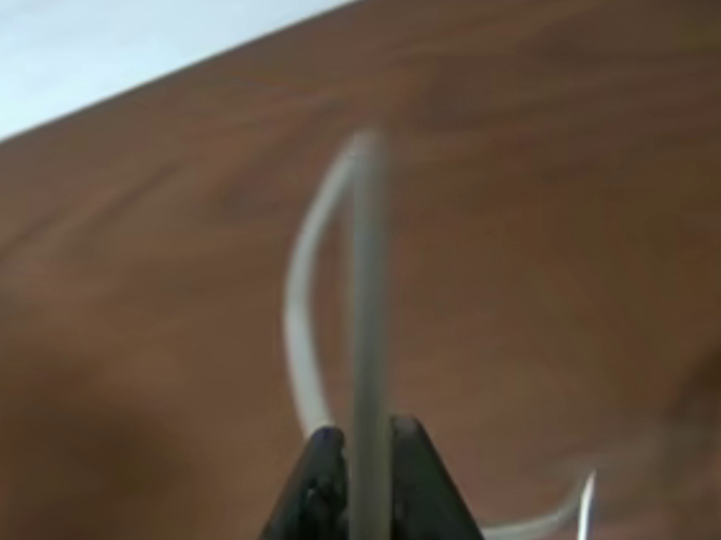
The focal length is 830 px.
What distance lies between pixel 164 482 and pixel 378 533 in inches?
17.80

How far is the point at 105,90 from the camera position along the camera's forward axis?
0.556 m

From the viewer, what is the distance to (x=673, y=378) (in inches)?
16.99

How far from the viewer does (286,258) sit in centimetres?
50.8

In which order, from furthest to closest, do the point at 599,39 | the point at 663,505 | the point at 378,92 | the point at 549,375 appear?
the point at 378,92
the point at 599,39
the point at 549,375
the point at 663,505

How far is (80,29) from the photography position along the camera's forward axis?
1.607 feet

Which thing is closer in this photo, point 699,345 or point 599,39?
point 699,345

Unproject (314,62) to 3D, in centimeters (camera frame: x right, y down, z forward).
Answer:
(-3.0, -13.6, 53.1)

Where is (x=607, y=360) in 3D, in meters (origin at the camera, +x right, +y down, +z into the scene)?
(0.130, 0.047, 0.442)

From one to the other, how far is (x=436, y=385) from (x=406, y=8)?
23.7 centimetres

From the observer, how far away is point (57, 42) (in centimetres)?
49.7

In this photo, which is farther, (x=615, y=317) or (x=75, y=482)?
(x=75, y=482)

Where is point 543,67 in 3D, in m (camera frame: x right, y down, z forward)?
(0.109, -0.121, 0.485)

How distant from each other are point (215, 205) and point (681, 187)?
280mm

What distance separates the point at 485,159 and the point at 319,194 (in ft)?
0.339

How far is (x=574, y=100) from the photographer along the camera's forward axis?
0.476 meters

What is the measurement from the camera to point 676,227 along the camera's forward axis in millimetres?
446

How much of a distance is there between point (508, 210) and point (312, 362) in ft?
0.468

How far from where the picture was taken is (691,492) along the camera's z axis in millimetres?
419

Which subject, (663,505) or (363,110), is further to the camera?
(363,110)

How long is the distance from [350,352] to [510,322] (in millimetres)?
92

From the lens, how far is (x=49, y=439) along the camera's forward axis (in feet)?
1.734

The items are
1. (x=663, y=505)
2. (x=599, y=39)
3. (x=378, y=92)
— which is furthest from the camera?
(x=378, y=92)
